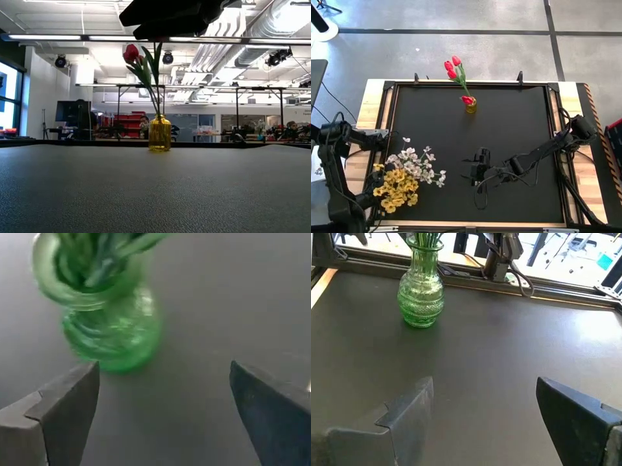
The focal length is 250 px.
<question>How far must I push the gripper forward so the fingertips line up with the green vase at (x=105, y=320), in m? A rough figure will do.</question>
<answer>0.05 m</answer>
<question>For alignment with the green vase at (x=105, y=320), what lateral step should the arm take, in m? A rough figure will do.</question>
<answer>0.03 m to the left</answer>
